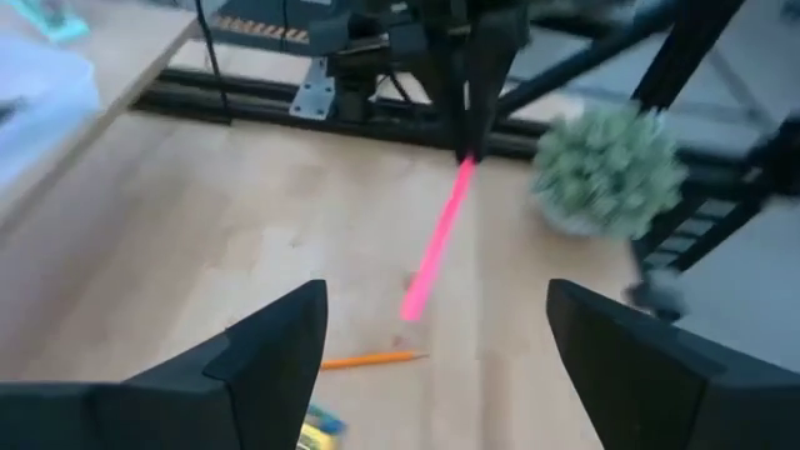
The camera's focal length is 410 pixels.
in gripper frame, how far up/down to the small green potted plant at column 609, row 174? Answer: down by 27 mm
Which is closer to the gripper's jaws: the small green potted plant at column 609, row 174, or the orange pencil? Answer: orange pencil
